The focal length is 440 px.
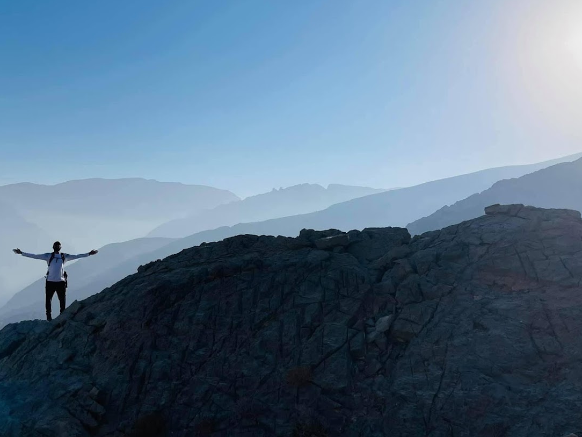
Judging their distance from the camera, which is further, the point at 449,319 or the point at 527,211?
the point at 527,211

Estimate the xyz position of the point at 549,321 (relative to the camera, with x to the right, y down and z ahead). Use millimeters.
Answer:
(9782, 3900, 17751)

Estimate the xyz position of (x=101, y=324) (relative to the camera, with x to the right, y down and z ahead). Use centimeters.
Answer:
(-874, 490, 2018)

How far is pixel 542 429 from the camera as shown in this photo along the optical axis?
13952 mm

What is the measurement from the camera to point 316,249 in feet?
78.3

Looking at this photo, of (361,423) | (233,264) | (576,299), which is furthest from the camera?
(233,264)

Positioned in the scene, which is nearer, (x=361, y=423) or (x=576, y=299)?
(x=361, y=423)

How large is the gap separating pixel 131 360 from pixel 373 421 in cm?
974

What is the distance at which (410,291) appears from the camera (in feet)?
65.9

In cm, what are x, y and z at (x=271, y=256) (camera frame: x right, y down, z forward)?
(-104, 198, 2309)

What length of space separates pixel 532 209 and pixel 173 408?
20.5m

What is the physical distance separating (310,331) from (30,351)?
12926mm

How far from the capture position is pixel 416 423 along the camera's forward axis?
15.0 metres

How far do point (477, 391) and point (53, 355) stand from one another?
1720cm

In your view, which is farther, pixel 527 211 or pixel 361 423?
pixel 527 211

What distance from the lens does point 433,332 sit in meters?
18.1

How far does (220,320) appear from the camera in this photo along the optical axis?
19.5m

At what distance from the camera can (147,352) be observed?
1837 cm

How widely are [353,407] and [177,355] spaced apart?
7.27m

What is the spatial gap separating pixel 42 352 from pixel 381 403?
14.9 m

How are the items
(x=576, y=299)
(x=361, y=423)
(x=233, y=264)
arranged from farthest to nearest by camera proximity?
(x=233, y=264)
(x=576, y=299)
(x=361, y=423)

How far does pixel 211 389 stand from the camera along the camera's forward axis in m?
17.0

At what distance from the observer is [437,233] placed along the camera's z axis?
81.3 ft
